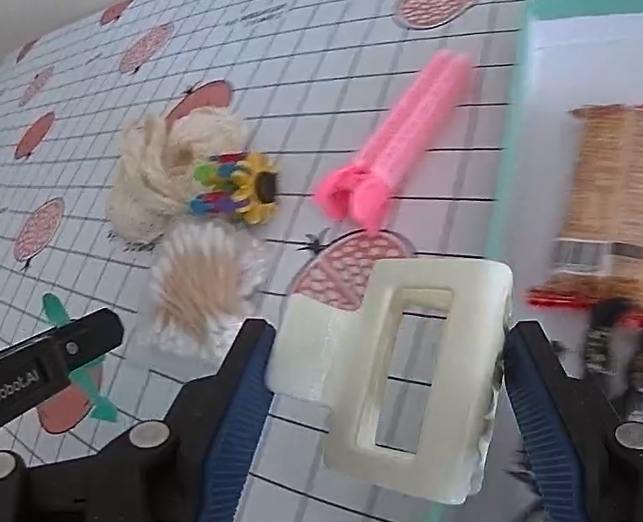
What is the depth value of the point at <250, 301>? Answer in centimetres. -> Its depth is about 28cm.
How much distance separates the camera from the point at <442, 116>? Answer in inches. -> The point at <442, 116> sits about 10in away.
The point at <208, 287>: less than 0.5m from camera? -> Yes.
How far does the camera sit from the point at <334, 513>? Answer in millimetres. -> Looks like 206mm.
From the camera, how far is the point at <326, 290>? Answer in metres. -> The point at <326, 290> sits about 0.26m away.
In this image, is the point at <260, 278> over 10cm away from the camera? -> Yes.
